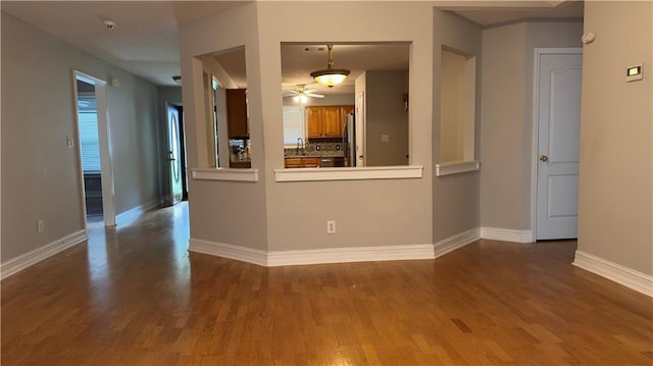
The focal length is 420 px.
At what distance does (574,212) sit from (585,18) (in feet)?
6.73

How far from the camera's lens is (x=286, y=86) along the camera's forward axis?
8.23m

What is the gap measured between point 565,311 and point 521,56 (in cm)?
277

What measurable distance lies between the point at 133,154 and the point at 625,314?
6.82 meters

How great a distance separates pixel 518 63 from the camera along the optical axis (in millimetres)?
4418

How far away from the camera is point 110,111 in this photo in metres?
6.14

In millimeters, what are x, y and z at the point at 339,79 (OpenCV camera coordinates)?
(158, -1290, 5258)

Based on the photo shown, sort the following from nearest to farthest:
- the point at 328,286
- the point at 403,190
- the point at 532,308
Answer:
1. the point at 532,308
2. the point at 328,286
3. the point at 403,190

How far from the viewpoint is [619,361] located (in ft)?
6.82

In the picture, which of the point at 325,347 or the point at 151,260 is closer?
the point at 325,347

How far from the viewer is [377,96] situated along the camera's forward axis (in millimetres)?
6957

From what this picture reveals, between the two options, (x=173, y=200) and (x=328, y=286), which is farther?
(x=173, y=200)

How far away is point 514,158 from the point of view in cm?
452

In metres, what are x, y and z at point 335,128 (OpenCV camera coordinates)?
(0.19, -1.19, 9.32)

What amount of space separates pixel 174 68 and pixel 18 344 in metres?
4.98

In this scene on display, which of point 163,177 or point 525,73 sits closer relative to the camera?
point 525,73

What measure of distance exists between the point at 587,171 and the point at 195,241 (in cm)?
373

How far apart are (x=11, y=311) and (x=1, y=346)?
61cm

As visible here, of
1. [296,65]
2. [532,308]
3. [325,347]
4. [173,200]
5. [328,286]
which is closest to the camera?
[325,347]

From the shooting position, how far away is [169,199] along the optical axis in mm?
8633

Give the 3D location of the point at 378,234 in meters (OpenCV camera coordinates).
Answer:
(0.48, 0.49, 3.97)

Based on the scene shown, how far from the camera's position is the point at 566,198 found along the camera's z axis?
4.54 m

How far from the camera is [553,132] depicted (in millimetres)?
4461
